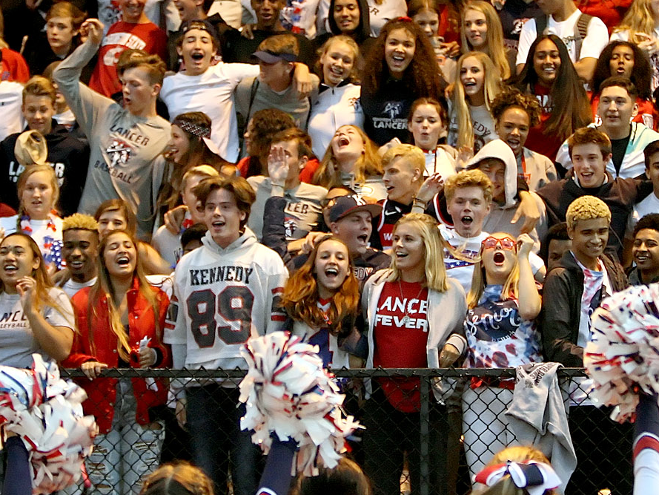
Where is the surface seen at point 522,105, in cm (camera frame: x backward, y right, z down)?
(-1651, 104, -76)

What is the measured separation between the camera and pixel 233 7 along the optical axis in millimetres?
20347

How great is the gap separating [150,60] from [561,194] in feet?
9.97

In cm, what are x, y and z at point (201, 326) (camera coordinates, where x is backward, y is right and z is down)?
(-1358, -57, 35)

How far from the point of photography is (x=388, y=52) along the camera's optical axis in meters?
17.2

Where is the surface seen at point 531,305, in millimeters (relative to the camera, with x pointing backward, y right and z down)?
(-13152, 868, 248)

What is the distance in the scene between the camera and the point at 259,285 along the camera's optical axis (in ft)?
45.2

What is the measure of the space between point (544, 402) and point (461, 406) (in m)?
0.61

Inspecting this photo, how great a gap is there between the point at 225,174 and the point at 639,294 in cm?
786

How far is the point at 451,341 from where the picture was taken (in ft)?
42.3

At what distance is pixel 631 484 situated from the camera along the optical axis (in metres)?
12.3

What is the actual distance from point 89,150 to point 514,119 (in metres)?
2.71

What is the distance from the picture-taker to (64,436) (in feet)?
28.8

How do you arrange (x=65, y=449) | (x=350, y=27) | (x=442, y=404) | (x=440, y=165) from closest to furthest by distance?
(x=65, y=449) < (x=442, y=404) < (x=440, y=165) < (x=350, y=27)

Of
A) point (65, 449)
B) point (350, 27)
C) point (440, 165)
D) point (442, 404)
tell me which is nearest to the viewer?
point (65, 449)

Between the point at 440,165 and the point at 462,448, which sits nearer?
the point at 462,448

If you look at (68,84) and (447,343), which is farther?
(68,84)

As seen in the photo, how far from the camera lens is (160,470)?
26.5ft

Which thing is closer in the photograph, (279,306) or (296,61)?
(279,306)

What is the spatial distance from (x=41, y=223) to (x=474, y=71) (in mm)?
2977

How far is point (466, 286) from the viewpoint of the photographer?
13.8m

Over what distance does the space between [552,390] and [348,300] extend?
7.04 ft

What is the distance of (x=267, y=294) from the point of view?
45.3ft
